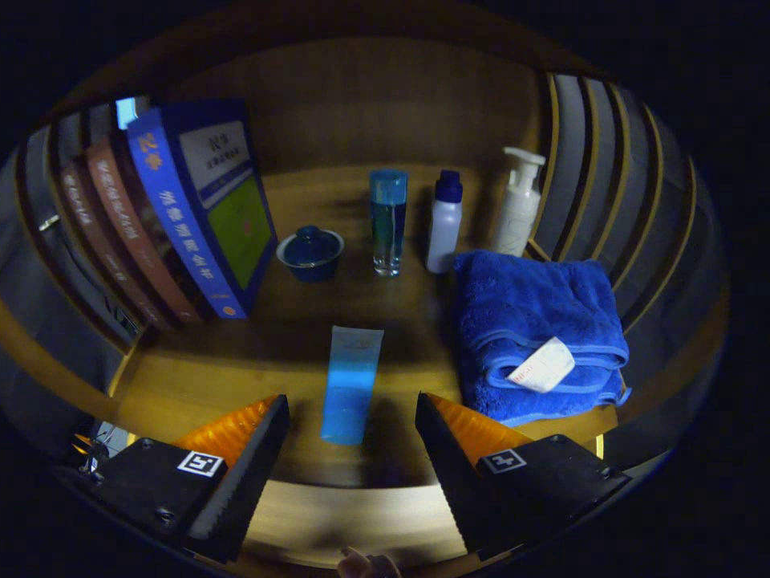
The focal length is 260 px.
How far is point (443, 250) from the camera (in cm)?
30.2
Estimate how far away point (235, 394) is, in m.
0.225
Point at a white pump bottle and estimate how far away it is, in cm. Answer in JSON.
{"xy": [519, 201], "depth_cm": 22.4}
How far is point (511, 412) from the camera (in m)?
0.154
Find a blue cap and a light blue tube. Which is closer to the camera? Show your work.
Blue cap: at (448, 189), depth ≈ 24.9 cm
Light blue tube: at (350, 385), depth ≈ 22.3 cm
Compare the depths: 22.3 < 24.9
Closer to the camera: light blue tube
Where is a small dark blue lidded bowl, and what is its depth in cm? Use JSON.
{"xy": [310, 252], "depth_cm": 31.1}
